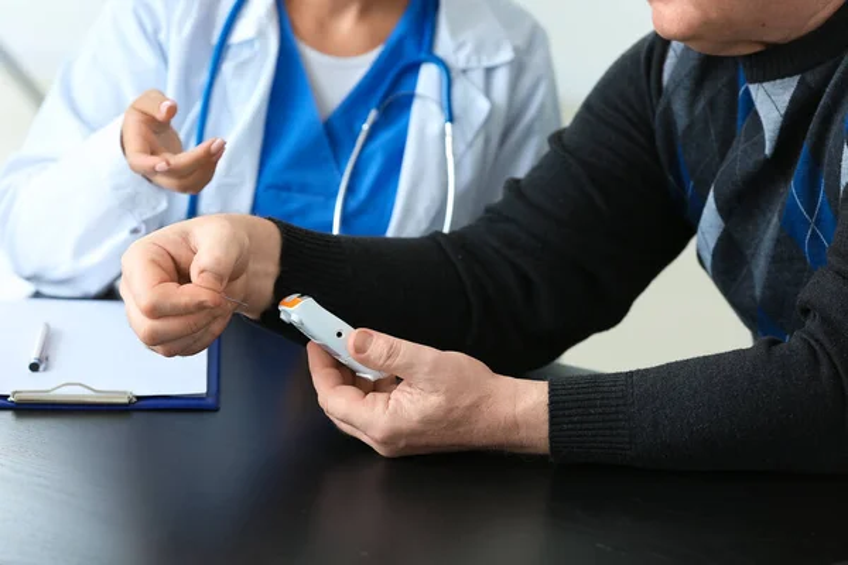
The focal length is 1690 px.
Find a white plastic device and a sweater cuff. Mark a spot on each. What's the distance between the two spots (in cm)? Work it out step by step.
White plastic device: at (324, 331), depth ≈ 113.4 cm
Sweater cuff: at (305, 267), depth ≈ 127.9 cm
Gap in the image plane ≈ 4.9 cm
Depth gap = 127.9 - 113.4 = 14.5 cm
Straight-line distance = √(gap in the image plane² + depth gap²) = √(4.9² + 14.5²) = 15.3 cm
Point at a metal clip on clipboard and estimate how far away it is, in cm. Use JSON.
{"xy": [71, 397], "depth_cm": 117.5}
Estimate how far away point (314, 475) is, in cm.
109.4
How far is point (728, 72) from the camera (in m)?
1.328
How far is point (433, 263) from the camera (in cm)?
135.1
